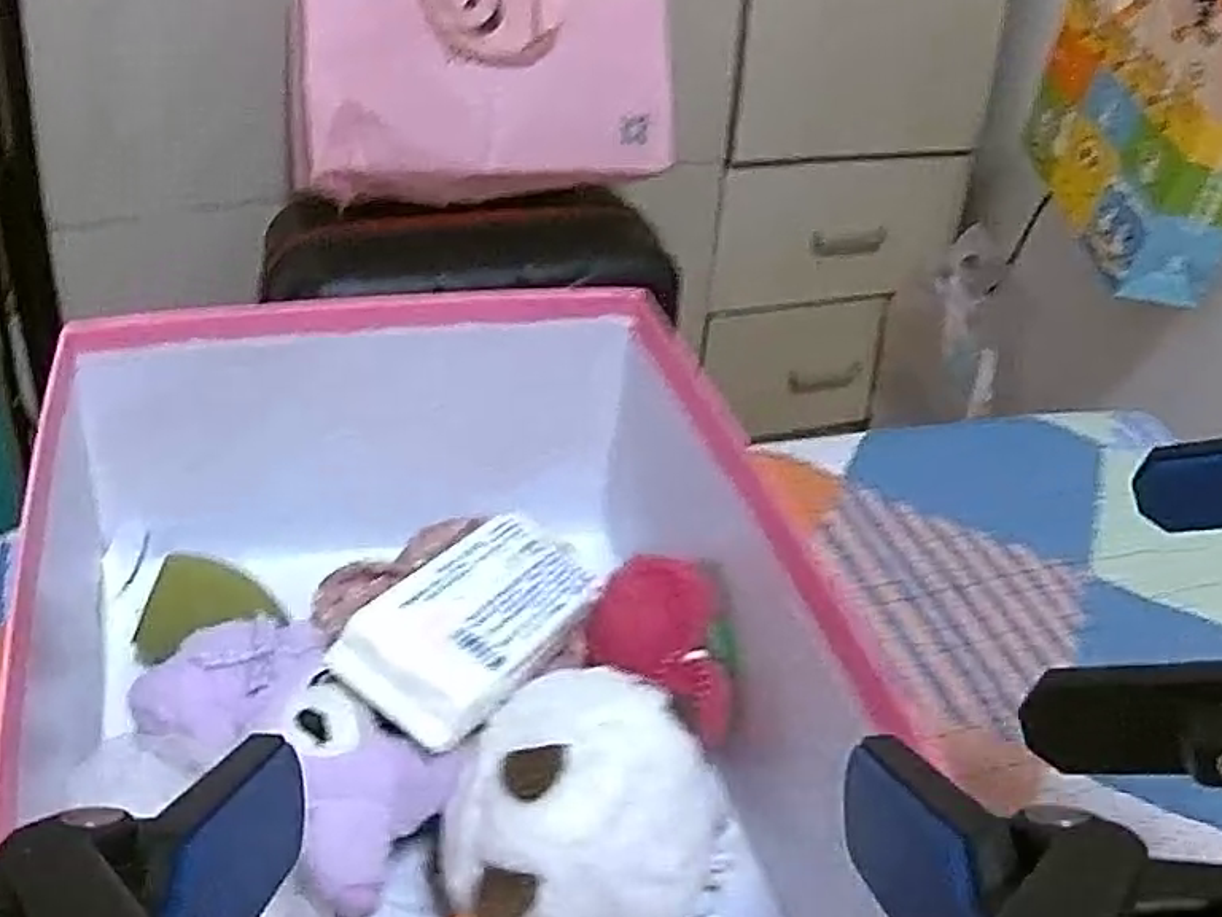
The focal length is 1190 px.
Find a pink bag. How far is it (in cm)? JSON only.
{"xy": [486, 53], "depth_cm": 95.3}
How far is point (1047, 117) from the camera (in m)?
1.084
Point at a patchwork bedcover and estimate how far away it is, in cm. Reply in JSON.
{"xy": [1027, 546], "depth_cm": 50.1}
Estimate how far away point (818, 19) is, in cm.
117.3
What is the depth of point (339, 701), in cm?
31.2
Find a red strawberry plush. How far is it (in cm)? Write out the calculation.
Location: (661, 626)
Edges: (603, 589), (733, 673)
Size in the image = √((733 - 603)² + (673 - 589)²) = 155 px
Actual size ≈ 4.7 cm
Distance = focal length × actual size / size in the image = 1190 × 4.7 / 155 = 36.1 cm
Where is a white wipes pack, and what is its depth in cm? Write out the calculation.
Location: (470, 626)
Edges: (416, 570), (526, 680)
Size in the image = √((526 - 416)² + (680 - 570)²) = 156 px
Actual size ≈ 4.4 cm
Distance = focal length × actual size / size in the image = 1190 × 4.4 / 156 = 33.6 cm
